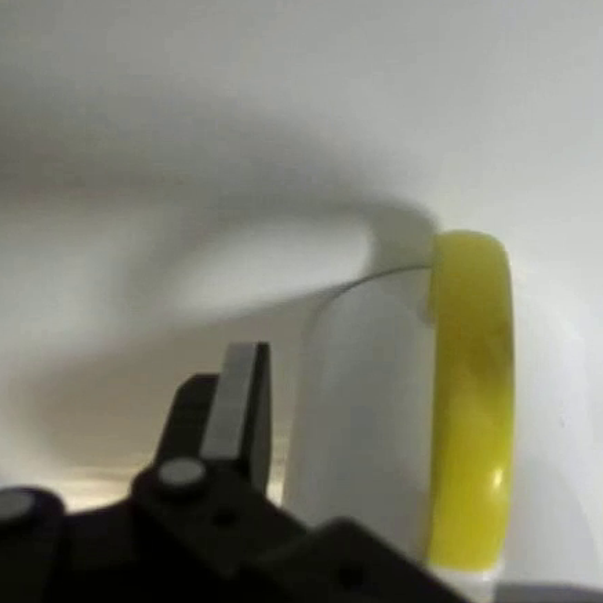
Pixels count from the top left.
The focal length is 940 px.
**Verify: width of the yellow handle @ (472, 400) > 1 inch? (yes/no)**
No.

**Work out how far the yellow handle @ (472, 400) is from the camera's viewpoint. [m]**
Around 0.179 meters.

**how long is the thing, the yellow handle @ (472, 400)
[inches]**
Around 2.8 inches.

